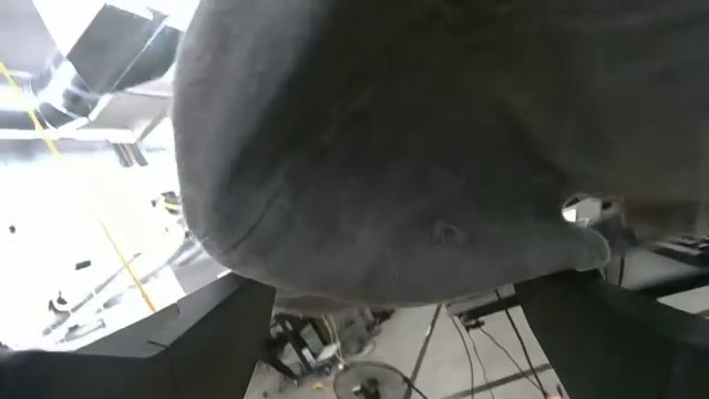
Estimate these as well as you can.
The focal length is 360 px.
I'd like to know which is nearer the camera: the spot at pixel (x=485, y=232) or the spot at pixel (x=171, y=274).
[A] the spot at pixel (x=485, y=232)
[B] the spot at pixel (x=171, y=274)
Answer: A
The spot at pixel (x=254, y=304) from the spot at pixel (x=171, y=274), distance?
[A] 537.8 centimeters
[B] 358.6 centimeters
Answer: A
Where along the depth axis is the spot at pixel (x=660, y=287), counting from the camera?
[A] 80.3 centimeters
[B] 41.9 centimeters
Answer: A
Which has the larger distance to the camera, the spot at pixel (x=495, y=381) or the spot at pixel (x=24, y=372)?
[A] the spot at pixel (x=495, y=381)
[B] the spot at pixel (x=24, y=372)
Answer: A
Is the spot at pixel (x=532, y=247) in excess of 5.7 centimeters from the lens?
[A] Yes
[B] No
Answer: A
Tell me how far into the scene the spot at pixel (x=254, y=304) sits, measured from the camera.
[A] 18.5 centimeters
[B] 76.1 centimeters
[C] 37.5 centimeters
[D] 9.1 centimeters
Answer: D
